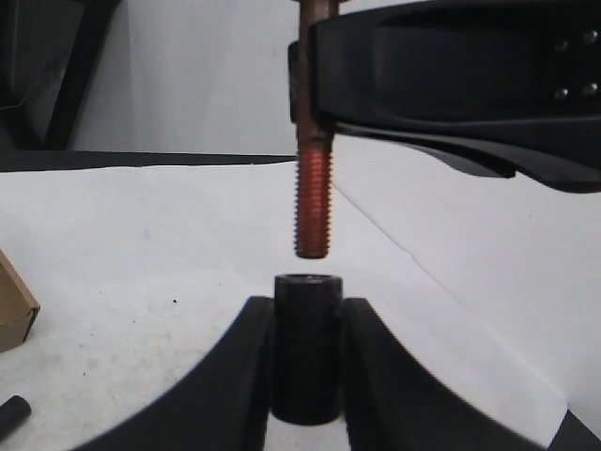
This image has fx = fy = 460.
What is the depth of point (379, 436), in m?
0.07
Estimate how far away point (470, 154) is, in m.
0.14
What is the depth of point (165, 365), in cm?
40.9
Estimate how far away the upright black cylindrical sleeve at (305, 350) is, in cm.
10.1
